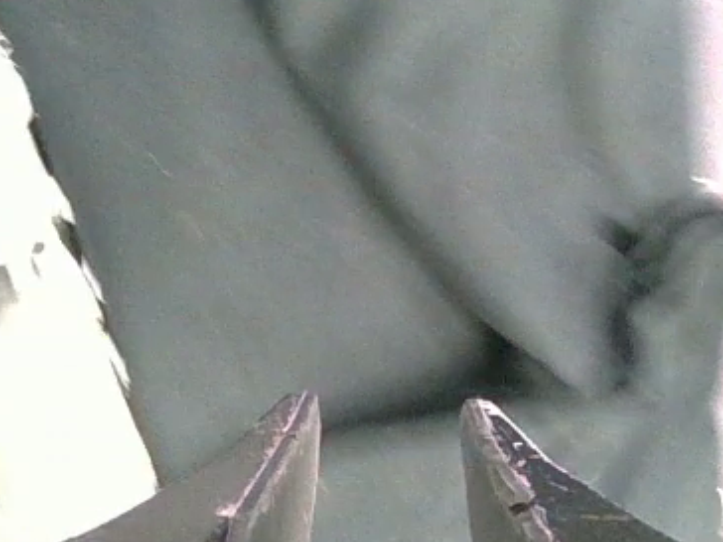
Prompt: If I wanted my jaws lined up with the black cloth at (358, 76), how far would I slide sideways?
Response: Roughly 1.0 cm to the left.

Prompt: The black cloth is how far from the camera?
Response: The black cloth sits about 21.6 cm away.

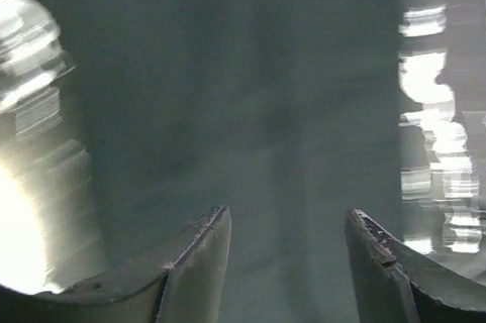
Prompt: If I wanted my jaws lined up with the black cloth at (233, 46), how far would I slide sideways?
Response: Roughly 3.6 cm to the left.

Prompt: The black cloth is how far from the camera?
Response: The black cloth sits about 25.0 cm away.

